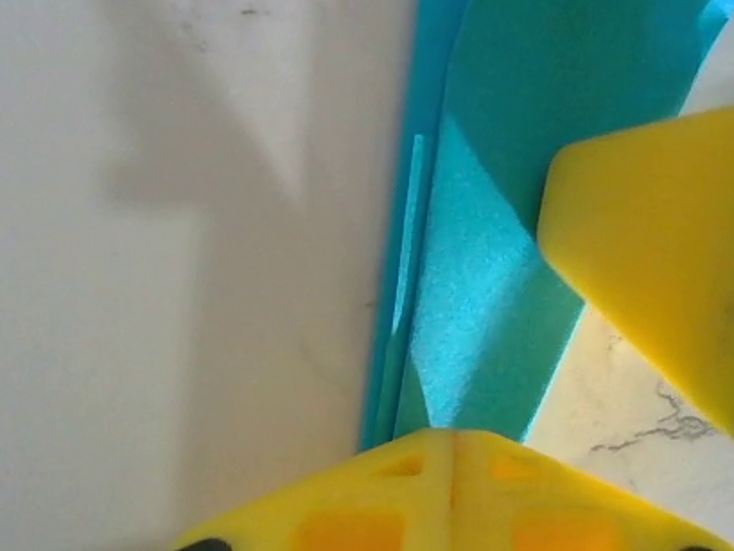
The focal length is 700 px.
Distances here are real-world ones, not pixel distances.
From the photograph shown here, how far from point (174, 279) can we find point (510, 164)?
4.4cm

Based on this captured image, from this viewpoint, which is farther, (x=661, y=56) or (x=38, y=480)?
(x=661, y=56)

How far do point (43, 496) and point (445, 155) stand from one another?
57 millimetres

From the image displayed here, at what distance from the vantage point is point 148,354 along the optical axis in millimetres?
77

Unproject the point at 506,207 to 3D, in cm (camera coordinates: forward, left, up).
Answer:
(9.2, -1.9, 0.9)

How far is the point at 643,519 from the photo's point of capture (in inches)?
2.59

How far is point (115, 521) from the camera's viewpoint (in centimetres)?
7.8

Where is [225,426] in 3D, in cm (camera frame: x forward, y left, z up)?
(8.2, 1.6, -1.7)

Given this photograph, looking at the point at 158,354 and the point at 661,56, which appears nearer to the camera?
the point at 158,354

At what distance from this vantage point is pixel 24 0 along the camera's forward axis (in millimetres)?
68

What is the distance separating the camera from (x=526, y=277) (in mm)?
95

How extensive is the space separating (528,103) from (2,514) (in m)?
0.075

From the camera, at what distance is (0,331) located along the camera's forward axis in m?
0.071

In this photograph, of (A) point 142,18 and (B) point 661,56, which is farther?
(B) point 661,56

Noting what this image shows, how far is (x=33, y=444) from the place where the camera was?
7.4 cm

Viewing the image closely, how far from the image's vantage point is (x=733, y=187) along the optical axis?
0.063 m

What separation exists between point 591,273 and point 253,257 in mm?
40

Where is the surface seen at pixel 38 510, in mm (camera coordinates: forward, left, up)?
(75, 33, -23)

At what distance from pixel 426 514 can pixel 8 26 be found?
6.0cm

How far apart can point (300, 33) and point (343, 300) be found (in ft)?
0.102

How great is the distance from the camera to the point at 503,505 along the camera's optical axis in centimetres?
7.0
